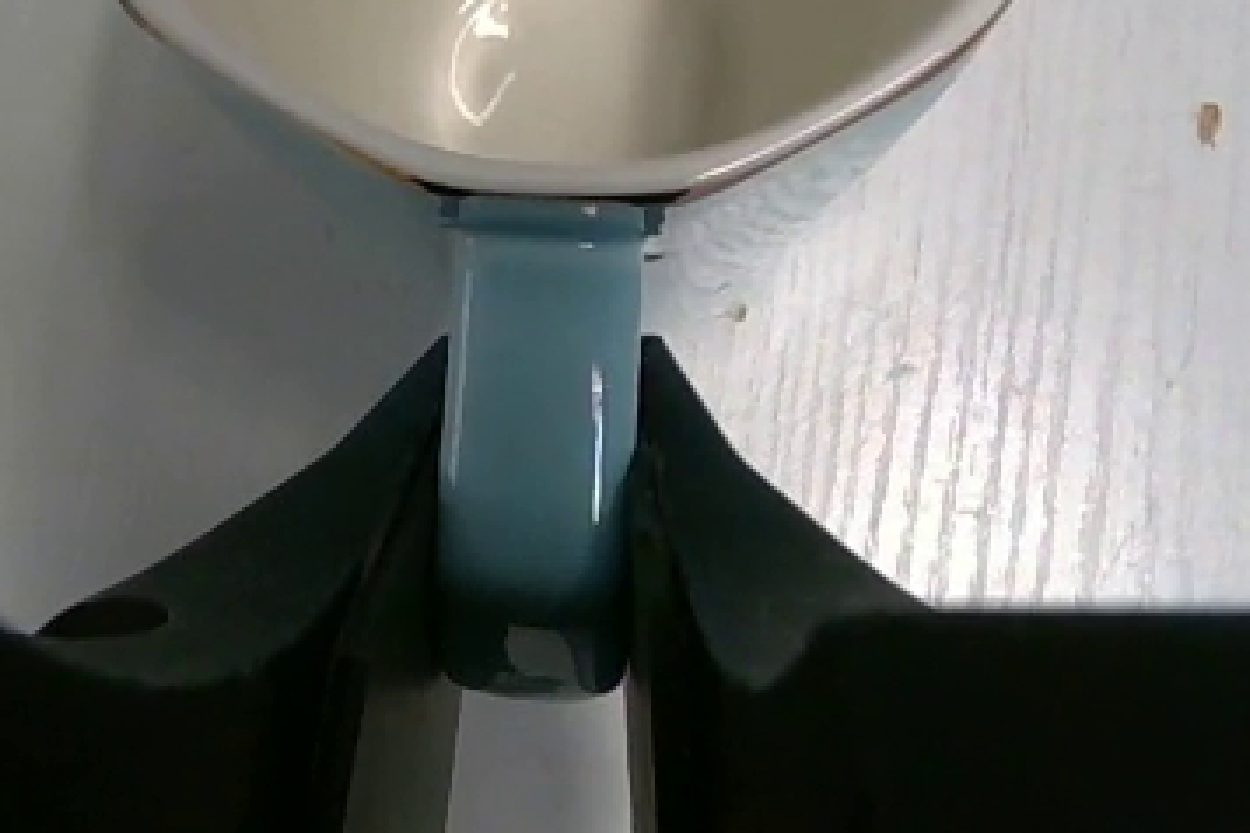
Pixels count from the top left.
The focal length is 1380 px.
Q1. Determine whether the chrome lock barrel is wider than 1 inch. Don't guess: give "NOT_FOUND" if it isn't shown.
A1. NOT_FOUND

Q2. Do you have the handle in sight?
A2. Yep.

